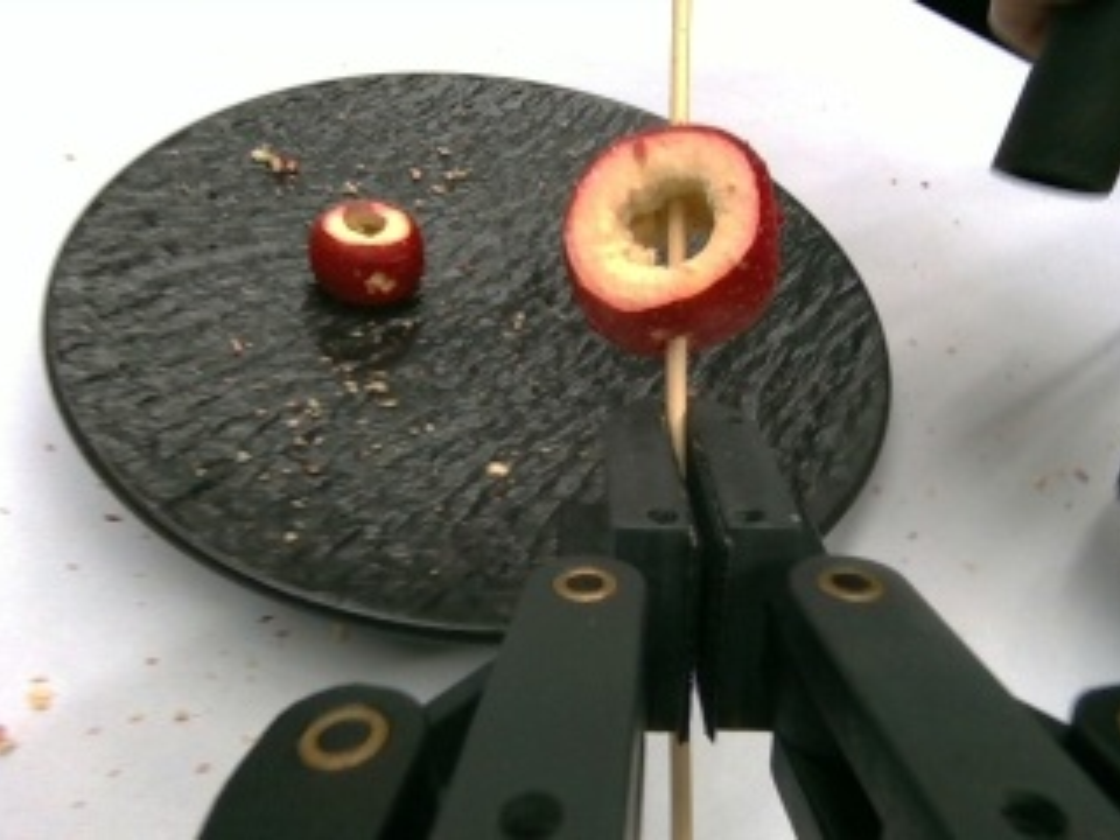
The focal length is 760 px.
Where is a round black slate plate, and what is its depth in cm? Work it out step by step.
Pixel: (292, 425)
Edges: (47, 353), (614, 353)
Size in the image = 614 - 47 = 567 px
Physical size ≈ 12.9 cm
Distance = focal length * physical size / size in the image = 760 * 12.9 / 567 = 17.3 cm
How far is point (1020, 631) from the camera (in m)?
0.18
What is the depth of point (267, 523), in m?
0.14
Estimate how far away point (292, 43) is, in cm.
30.5
